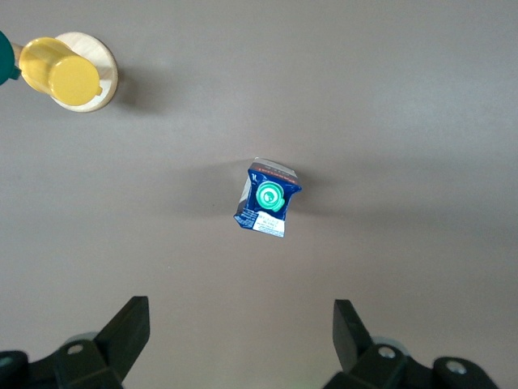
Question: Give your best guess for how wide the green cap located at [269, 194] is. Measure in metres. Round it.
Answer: 0.03 m, roughly.

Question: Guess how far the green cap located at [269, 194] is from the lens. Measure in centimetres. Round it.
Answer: It's 38 cm away.

